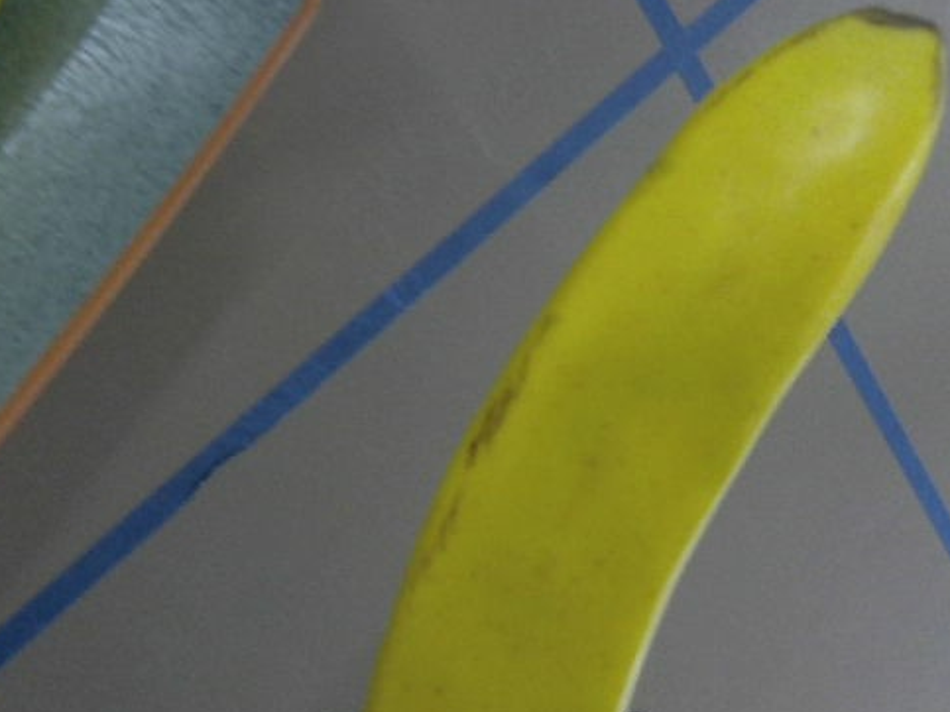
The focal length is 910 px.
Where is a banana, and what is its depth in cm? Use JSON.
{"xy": [614, 433], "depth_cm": 11.1}
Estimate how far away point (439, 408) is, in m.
0.32
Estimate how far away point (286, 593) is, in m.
0.31
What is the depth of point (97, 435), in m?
0.28
